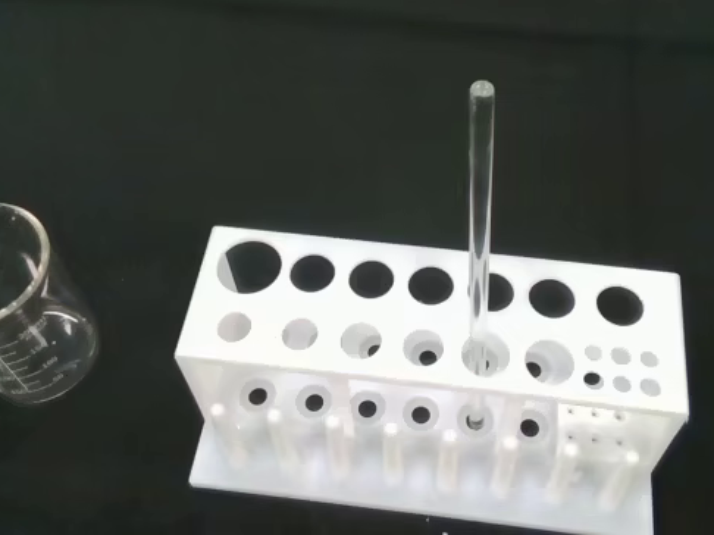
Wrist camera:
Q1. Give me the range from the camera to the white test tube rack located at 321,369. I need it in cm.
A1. Approx. 39.8cm.

